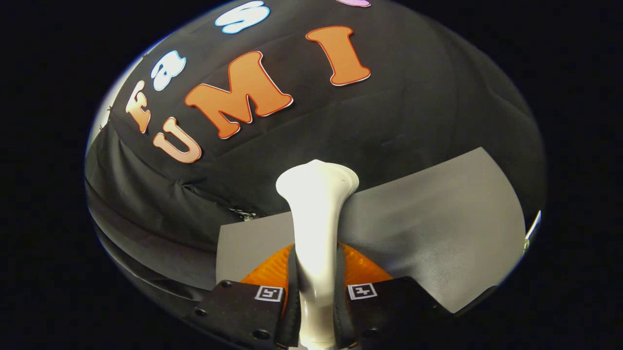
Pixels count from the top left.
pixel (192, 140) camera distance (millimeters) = 637
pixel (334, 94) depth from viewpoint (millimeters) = 548
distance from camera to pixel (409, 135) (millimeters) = 696
